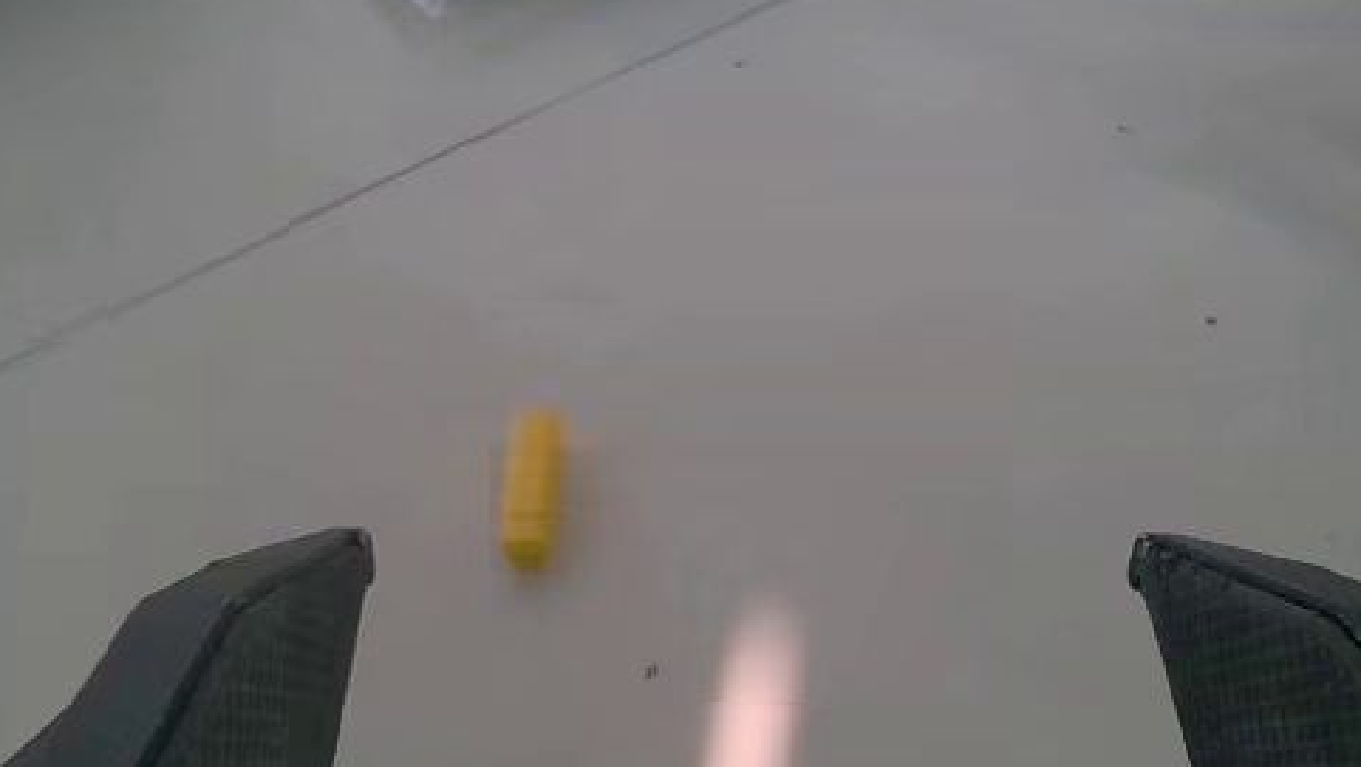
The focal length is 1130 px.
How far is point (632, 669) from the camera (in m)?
0.211
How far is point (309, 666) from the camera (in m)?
0.087
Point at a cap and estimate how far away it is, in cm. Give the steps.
Pixel: (527, 488)
Edges: (529, 570), (535, 409)
Apparent size = √((535 - 529)² + (570 - 409)²) = 161 px
True size ≈ 3.4 cm
Distance = focal length · true size / apparent size = 1130 · 3.4 / 161 = 23.9 cm
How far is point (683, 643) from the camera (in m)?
0.214
